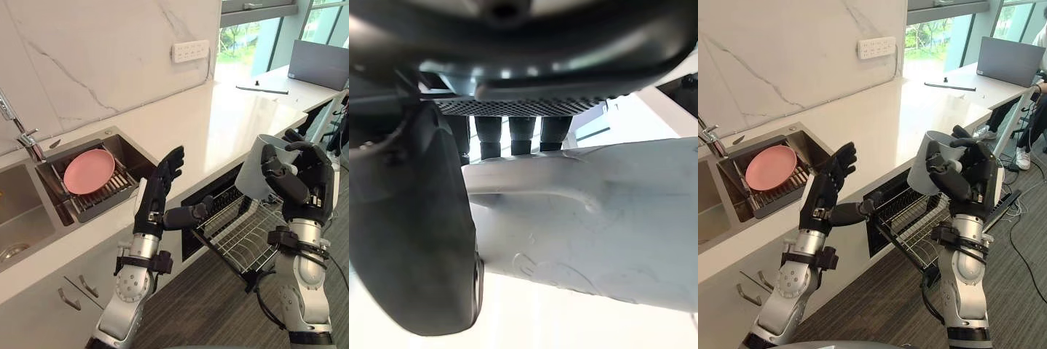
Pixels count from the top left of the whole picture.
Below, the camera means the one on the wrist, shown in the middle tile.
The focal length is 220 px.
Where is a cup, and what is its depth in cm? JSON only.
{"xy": [597, 218], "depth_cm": 8.4}
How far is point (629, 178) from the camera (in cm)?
8.1
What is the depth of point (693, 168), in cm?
7.4
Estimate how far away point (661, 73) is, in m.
0.053
